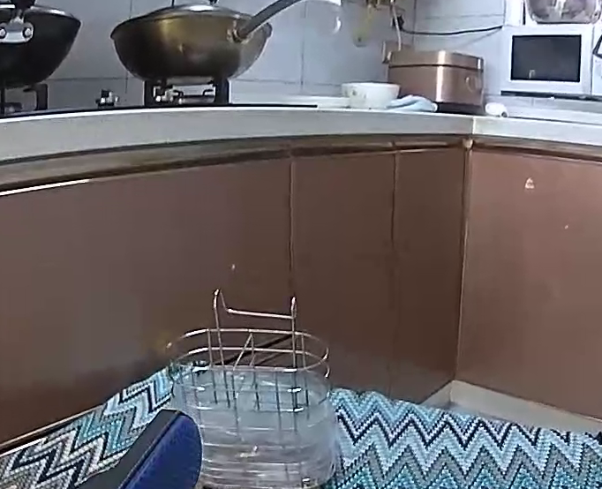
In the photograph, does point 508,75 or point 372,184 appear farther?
point 508,75

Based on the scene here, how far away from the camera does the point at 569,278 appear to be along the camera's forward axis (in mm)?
1153

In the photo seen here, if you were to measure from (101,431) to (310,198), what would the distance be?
1.709ft

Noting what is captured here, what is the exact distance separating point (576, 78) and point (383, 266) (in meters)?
0.987

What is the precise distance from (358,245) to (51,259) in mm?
598

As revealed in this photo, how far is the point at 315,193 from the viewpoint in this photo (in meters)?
0.928

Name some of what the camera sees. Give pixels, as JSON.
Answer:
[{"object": "wire holder", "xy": [256, 405]}]

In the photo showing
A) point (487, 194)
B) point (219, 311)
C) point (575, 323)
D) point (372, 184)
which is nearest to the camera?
point (219, 311)

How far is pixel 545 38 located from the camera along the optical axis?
157.0 cm

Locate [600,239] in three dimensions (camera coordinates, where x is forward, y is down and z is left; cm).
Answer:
(108.4, -1.4, -66.5)

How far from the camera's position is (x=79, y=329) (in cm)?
65.1

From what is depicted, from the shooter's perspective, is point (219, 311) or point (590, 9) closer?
point (219, 311)

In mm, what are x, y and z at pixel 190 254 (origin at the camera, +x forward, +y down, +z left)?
(766, 14, 159)

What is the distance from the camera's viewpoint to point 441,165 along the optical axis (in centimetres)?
121.1

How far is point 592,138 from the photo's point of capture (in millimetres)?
1058

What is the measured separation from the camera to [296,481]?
18.14 inches

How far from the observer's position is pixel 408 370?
124.8cm

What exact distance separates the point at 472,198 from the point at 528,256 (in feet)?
0.670
